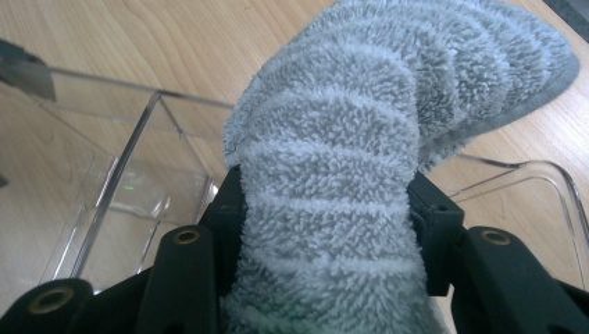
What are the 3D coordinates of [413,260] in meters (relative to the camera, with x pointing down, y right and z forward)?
(0.022, 0.028, 0.070)

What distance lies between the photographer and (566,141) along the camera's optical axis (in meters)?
0.279

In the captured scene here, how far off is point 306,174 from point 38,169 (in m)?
0.262

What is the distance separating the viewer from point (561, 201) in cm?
26.0

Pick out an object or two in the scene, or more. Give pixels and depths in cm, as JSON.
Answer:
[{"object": "grey cloth", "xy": [361, 160], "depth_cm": 7.2}]

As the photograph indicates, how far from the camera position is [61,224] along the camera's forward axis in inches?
8.83

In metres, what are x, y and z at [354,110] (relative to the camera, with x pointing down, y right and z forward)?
(-0.014, 0.015, 0.073)

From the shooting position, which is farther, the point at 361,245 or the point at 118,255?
the point at 118,255

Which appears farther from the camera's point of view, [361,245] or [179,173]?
[179,173]

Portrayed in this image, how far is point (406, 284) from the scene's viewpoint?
6.7 centimetres

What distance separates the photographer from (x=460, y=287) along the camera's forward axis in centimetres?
6.9

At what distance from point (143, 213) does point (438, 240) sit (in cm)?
21.9

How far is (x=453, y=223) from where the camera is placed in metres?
0.072

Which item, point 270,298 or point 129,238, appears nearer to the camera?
point 270,298

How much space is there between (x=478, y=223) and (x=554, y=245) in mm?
65

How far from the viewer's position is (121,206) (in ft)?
0.760

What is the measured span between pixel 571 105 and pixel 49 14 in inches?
19.80

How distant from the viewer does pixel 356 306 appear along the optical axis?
0.062 meters
